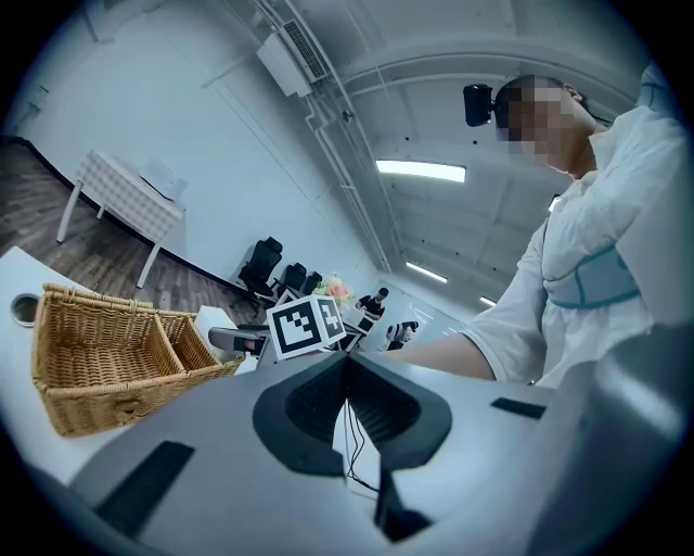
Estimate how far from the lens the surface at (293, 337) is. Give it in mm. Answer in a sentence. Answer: Relative to the camera, the surface at (293, 337) sits at a depth of 181 mm.
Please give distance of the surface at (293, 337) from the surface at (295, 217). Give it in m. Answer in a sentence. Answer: As the crow flies, the surface at (293, 337) to the surface at (295, 217) is 3.04 m.
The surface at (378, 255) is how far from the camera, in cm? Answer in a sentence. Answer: The distance from the camera to the surface at (378, 255) is 502 cm.
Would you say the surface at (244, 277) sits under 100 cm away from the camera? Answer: No
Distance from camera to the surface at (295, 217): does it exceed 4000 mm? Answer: No
